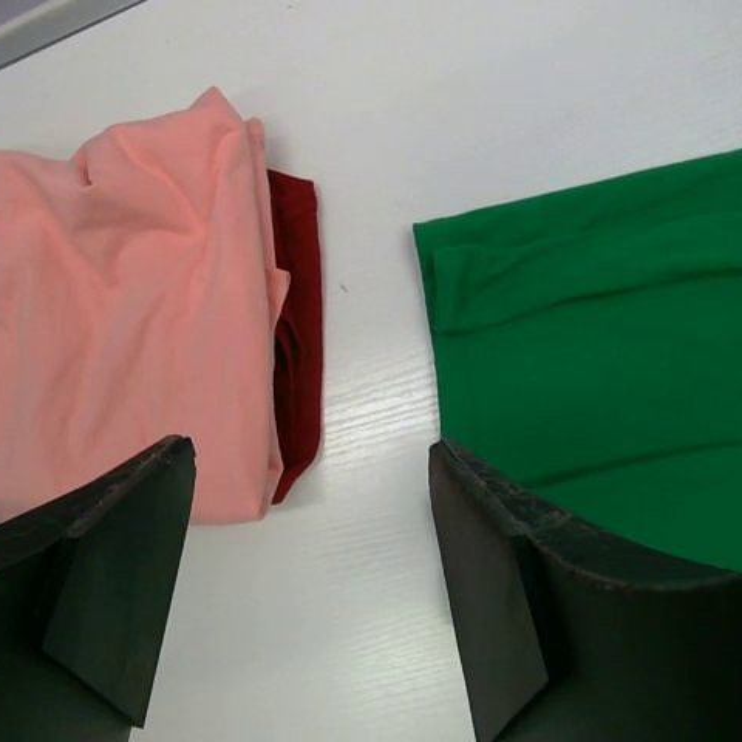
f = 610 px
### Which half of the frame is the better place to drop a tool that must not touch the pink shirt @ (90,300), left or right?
right

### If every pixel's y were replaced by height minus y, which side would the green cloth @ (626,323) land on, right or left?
right

